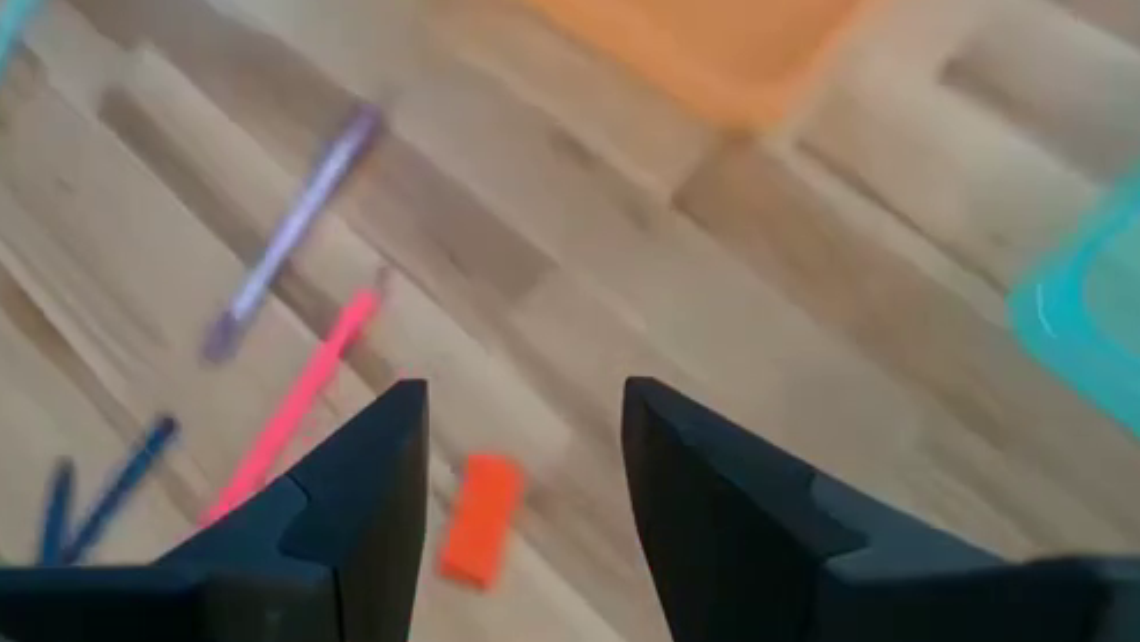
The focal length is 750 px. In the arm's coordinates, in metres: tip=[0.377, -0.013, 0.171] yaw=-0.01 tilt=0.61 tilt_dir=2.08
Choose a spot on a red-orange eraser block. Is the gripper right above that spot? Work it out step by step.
Red-orange eraser block: pixel (492, 483)
Where the gripper would land: (651, 404)
Error right in the picture ≈ -0.060 m
Error up in the picture ≈ -0.030 m
Picture right, in the arm's axes = (cos(yaw), sin(yaw)) = (cos(-0.01), sin(-0.01)) = (1.000, -0.010)
Picture up, in the arm's axes = (-sin(yaw), cos(yaw)) = (0.010, 1.000)
Move = error right × picture right + error up × picture up = -0.060 × (1.000, -0.010) + (-0.030) × (0.010, 1.000) = (-0.060, -0.029) m
New position = tip + move = (0.377, -0.013) + (-0.060, -0.029) = (0.317, -0.042) m
Distance to move = √((-0.060)² + (-0.029)²) = 0.067 m
Lined up (within 0.02 m)? 0.067 ≥ 0.02, so no
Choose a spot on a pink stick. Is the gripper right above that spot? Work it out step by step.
Pink stick: pixel (252, 467)
Where the gripper would land: (651, 404)
Error right in the picture ≈ -0.166 m
Error up in the picture ≈ -0.028 m
Picture right, in the arm's axes = (cos(yaw), sin(yaw)) = (cos(-0.01), sin(-0.01)) = (1.000, -0.010)
Picture up, in the arm's axes = (-sin(yaw), cos(yaw)) = (0.010, 1.000)
Move = error right × picture right + error up × picture up = -0.166 × (1.000, -0.010) + (-0.028) × (0.010, 1.000) = (-0.166, -0.026) m
New position = tip + move = (0.377, -0.013) + (-0.166, -0.026) = (0.211, -0.039) m
Distance to move = √((-0.166)² + (-0.026)²) = 0.168 m
Lined up (within 0.02 m)? 0.168 ≥ 0.02, so no
